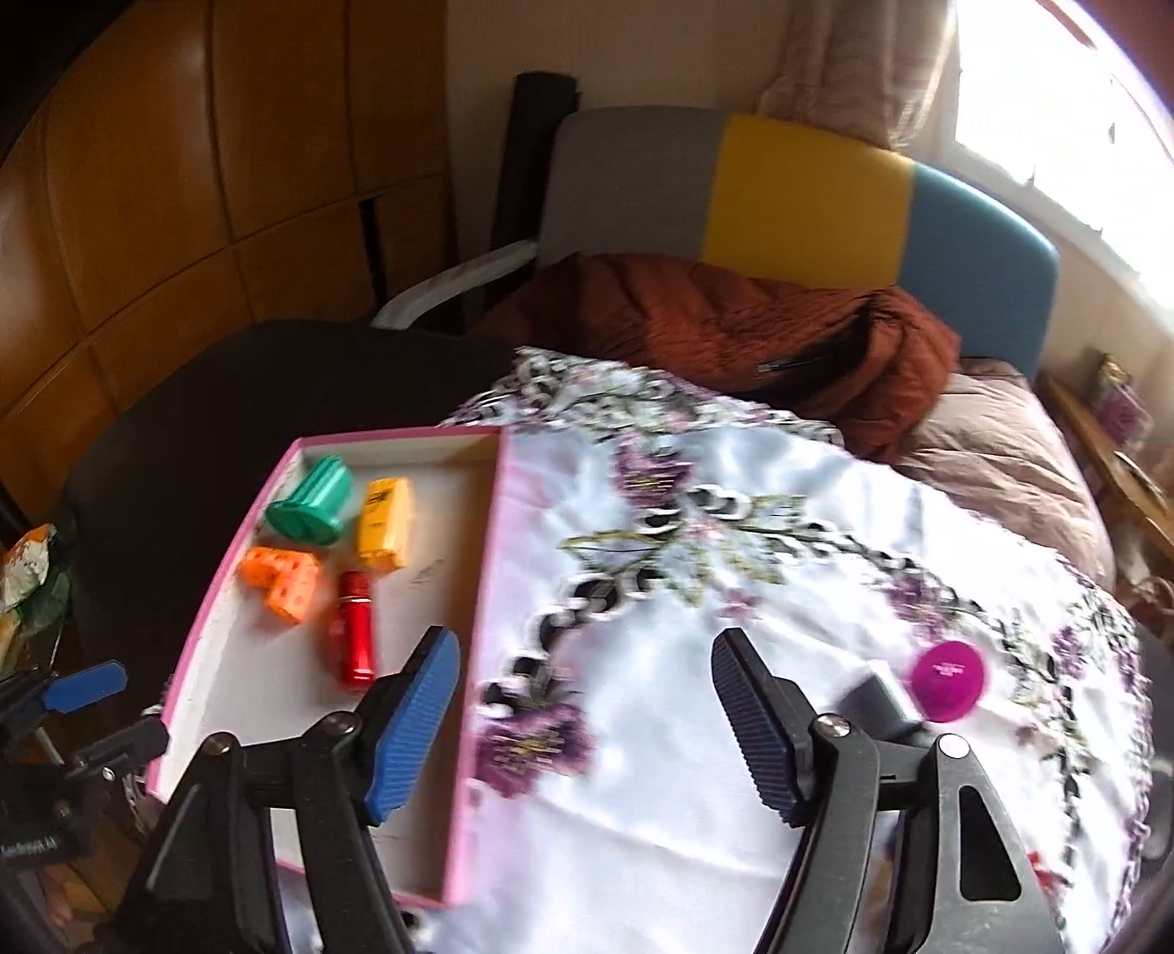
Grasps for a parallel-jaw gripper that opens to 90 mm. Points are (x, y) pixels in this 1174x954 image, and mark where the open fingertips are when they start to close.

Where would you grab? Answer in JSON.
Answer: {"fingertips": [[373, 584], [412, 490]]}

